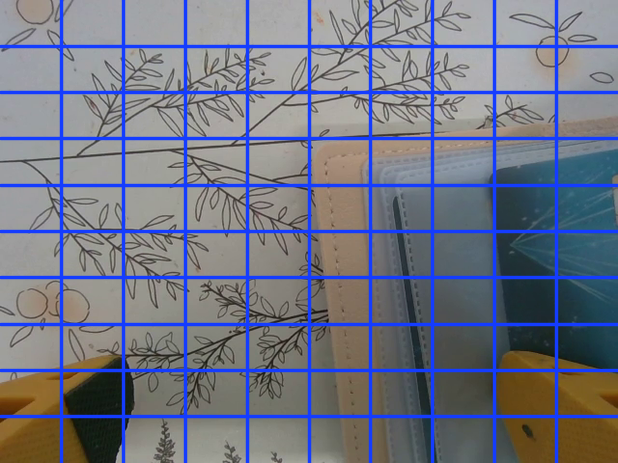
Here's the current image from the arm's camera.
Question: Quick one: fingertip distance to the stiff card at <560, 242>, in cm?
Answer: Approx. 7.0 cm.

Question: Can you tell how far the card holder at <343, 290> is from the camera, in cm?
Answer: Approx. 9.9 cm.

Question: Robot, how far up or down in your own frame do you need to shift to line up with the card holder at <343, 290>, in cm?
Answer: 1.5 cm up.

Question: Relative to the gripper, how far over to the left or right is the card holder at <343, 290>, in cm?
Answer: 0.8 cm to the right.

